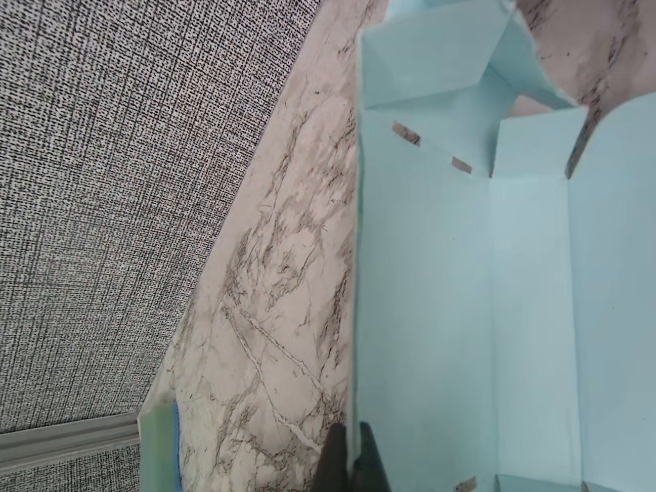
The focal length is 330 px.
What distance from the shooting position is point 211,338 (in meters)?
0.44

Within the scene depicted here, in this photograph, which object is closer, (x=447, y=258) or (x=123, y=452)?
(x=447, y=258)

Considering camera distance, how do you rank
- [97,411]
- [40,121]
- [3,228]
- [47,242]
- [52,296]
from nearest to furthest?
[40,121] → [3,228] → [47,242] → [52,296] → [97,411]

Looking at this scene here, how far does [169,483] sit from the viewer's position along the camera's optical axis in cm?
43.7

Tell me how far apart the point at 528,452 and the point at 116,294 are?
1.754 ft

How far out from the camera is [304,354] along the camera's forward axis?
0.31 meters

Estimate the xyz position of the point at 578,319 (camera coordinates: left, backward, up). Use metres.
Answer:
(-0.118, -0.149, -0.032)

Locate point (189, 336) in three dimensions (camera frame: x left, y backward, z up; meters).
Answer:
(0.198, -0.489, -0.123)

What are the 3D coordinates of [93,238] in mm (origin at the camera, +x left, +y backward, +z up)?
(298, -442, 9)

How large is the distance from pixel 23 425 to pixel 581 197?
776mm

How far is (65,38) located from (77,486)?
0.61 metres

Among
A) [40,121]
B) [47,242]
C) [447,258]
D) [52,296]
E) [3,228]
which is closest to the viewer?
[447,258]

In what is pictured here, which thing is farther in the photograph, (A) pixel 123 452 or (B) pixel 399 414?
(A) pixel 123 452

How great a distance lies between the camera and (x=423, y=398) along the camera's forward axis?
12.6cm

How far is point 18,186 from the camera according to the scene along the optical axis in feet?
1.23

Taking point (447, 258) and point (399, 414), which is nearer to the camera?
point (399, 414)

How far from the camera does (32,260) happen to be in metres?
0.42

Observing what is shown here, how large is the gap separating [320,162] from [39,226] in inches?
13.42

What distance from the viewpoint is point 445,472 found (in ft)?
0.42

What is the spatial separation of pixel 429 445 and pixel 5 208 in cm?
47.8

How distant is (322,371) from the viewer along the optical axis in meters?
0.29

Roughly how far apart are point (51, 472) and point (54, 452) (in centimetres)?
2.7

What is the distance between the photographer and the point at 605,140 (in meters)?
0.15
